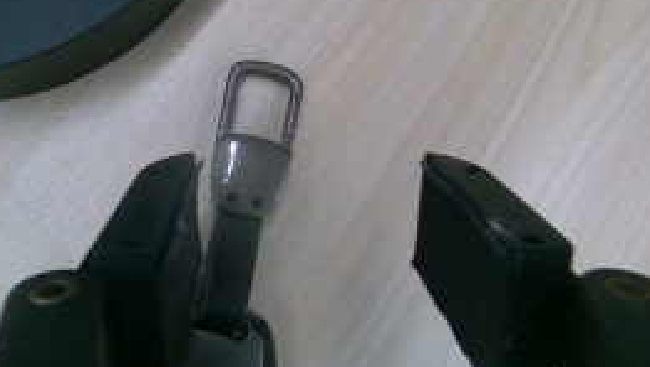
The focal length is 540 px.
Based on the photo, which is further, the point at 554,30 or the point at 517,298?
the point at 554,30

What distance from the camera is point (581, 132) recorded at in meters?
0.18

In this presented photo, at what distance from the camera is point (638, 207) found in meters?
0.18

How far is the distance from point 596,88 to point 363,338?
107mm

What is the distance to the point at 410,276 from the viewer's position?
160 millimetres

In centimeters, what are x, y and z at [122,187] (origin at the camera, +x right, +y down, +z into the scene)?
(-5.4, 0.1, 14.0)

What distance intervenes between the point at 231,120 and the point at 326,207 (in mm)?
36

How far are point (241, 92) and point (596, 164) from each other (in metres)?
0.11

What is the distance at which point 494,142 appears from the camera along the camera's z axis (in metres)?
0.17

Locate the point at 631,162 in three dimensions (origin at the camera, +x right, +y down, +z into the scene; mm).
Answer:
(95, -7, 181)

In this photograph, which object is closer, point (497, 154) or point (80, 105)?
point (80, 105)

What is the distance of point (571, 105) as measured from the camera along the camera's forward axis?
176 millimetres

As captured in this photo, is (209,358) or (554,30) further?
(554,30)

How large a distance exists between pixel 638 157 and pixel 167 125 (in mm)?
146

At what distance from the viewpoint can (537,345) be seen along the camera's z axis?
7.6 centimetres

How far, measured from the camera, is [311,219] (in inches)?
6.03

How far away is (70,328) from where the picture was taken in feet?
0.19
